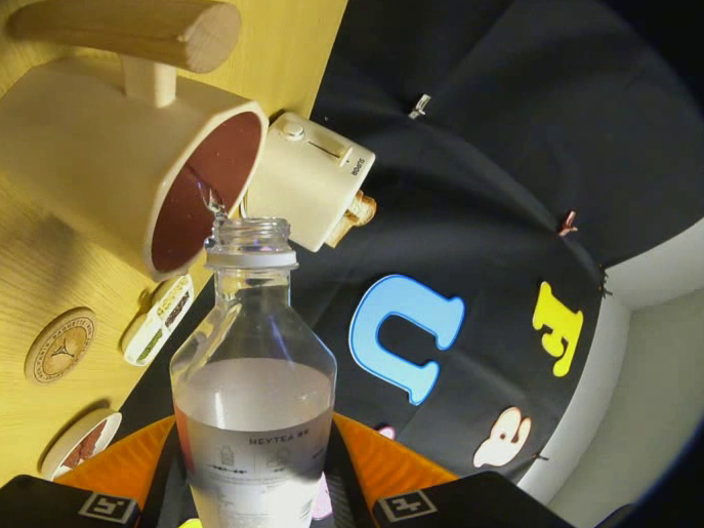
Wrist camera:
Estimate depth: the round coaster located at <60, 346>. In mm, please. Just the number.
187
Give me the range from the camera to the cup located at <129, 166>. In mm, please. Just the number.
71
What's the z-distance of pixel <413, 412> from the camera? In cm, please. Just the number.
77.5
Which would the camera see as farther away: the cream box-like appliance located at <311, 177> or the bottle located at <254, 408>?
cream box-like appliance
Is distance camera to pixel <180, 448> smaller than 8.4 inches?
Yes.
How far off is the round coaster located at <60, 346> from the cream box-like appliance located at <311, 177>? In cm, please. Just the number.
36.7
